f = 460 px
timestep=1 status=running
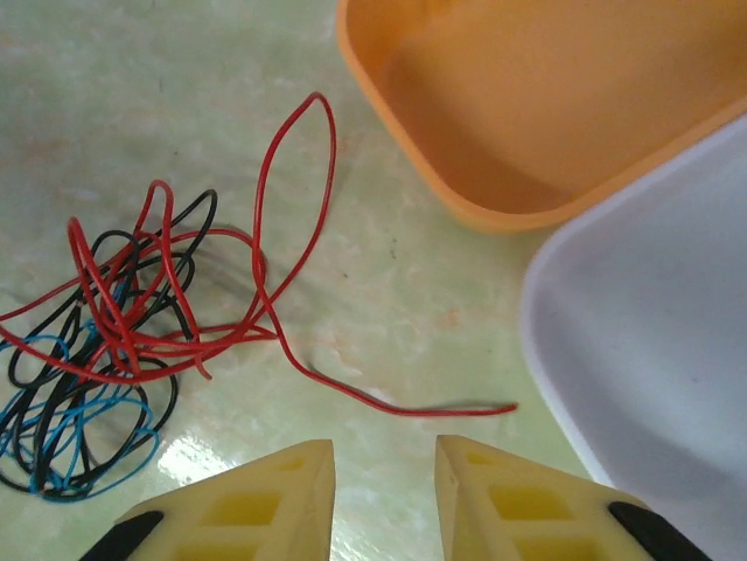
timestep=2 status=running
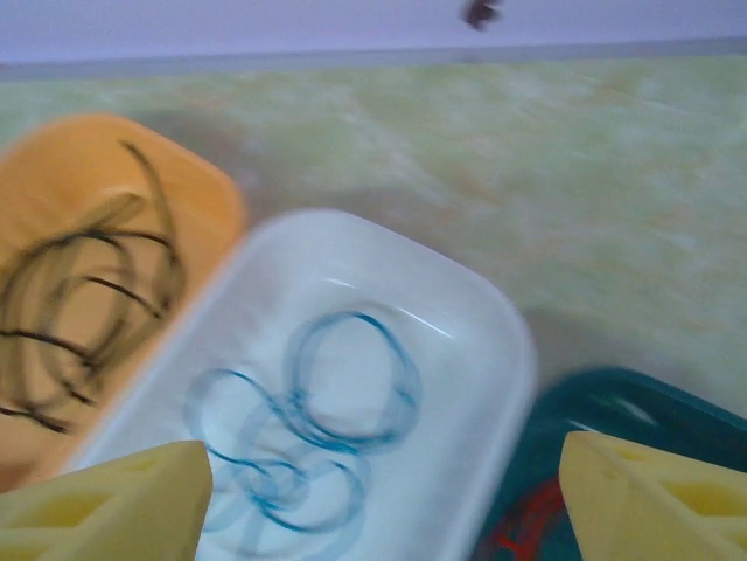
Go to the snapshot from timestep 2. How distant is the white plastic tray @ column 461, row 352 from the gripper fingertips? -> 0.182 m
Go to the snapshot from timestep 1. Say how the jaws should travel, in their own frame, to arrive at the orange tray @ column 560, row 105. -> Right 0.104 m, up 0.055 m, forward 0.210 m
